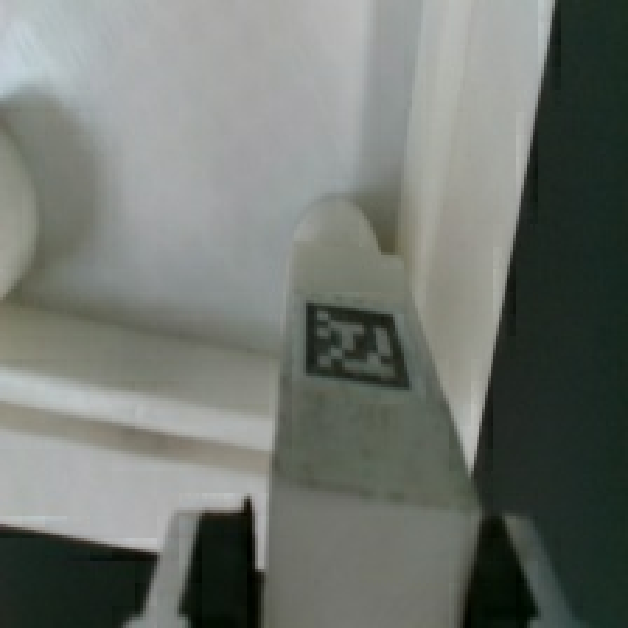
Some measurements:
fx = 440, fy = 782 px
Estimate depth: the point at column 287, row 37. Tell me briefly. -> About 13.2 centimeters from the camera.
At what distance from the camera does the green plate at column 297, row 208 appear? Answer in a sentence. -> I don't see a green plate.
